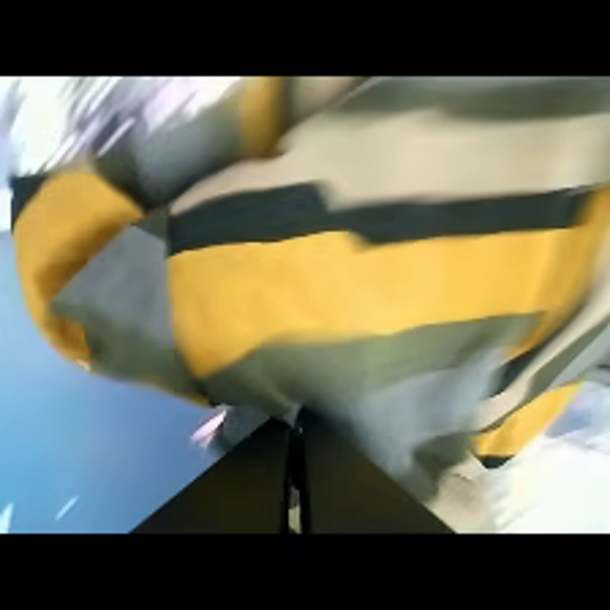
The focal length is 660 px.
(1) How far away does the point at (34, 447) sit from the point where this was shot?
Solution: Around 25.0 cm
